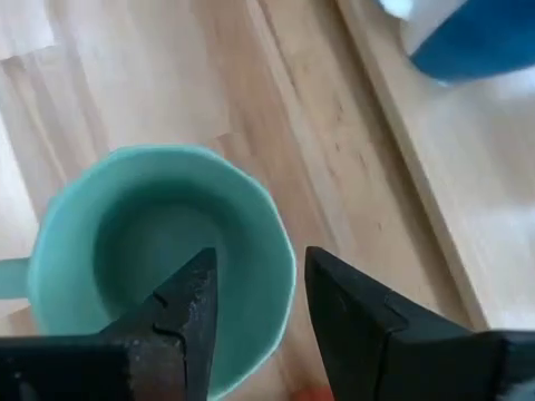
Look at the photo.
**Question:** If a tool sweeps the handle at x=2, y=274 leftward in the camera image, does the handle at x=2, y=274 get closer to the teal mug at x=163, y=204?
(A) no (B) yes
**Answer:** (A) no

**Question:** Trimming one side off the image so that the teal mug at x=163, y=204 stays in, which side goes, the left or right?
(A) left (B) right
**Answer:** (B) right

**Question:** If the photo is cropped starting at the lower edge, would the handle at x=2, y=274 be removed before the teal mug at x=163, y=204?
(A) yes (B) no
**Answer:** (A) yes

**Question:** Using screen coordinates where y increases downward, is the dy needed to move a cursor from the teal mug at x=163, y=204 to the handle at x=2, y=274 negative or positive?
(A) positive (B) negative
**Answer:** (A) positive

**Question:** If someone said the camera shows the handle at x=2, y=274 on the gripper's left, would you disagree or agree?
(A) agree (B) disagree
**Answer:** (A) agree

